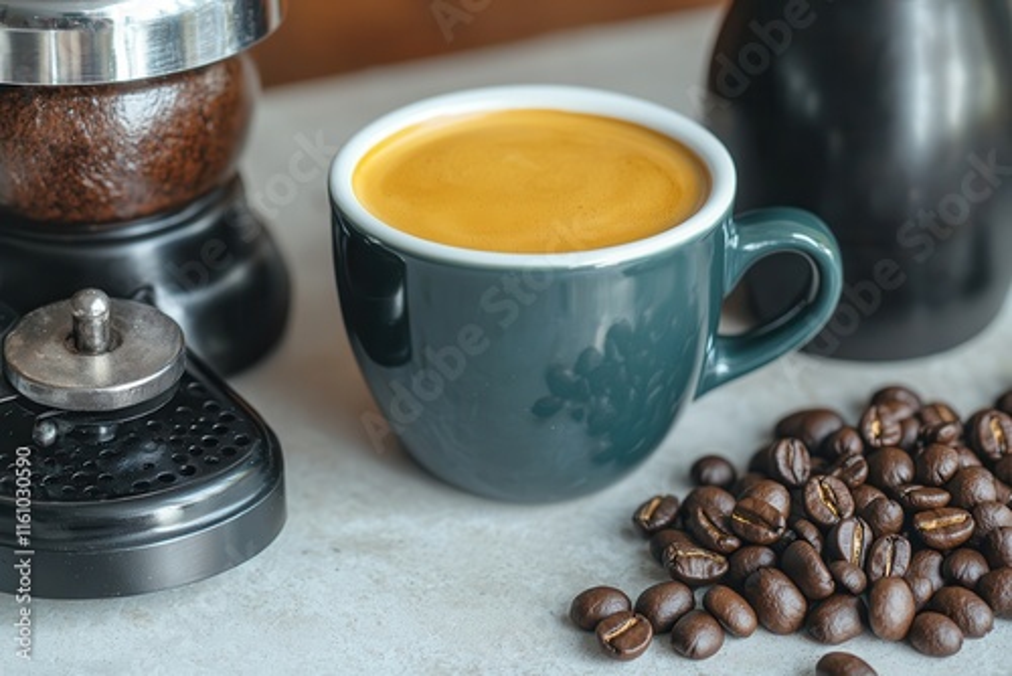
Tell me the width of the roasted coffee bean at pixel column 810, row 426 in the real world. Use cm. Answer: 0.9 cm
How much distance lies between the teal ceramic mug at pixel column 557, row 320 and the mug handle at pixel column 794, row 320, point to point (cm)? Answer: 6.9 cm
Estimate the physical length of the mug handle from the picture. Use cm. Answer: 4.5 cm
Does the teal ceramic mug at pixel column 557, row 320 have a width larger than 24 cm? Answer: No
